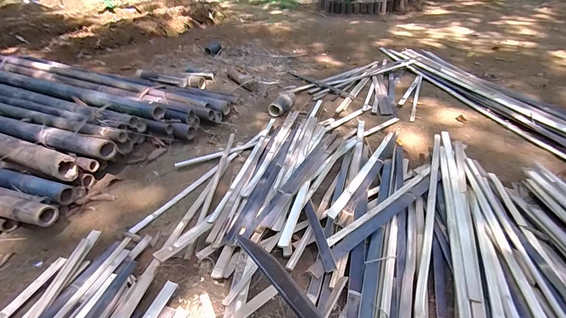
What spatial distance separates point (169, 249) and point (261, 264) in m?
0.66

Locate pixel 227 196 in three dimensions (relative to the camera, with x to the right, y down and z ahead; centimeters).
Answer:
(-21.0, 14.2, 112.0)

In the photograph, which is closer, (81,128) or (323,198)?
(323,198)

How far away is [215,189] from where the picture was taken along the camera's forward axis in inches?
49.17

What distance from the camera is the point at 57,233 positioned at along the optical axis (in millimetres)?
1085

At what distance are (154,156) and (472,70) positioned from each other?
8.154 feet

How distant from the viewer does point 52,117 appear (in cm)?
145.7

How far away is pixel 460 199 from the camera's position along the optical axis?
104.5cm

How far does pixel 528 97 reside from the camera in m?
1.88

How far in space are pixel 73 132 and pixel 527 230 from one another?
175.9 centimetres

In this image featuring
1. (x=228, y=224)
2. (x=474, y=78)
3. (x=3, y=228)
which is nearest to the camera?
(x=228, y=224)

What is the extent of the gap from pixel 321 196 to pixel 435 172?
0.45 m

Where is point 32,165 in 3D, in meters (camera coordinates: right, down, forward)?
(-1.015, 0.027, 1.205)

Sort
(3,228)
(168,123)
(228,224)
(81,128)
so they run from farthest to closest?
(168,123), (81,128), (3,228), (228,224)

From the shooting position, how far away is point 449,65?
95.95 inches

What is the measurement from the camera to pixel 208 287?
84.9cm

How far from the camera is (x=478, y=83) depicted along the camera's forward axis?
2093mm

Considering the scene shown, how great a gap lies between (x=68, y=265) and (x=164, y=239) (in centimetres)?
27.7

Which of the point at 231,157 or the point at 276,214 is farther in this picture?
the point at 231,157

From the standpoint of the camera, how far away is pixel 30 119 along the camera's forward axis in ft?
4.81

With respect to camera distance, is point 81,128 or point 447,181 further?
point 81,128

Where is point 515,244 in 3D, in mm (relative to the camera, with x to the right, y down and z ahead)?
(678, 249, 867)

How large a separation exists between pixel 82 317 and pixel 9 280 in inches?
14.74
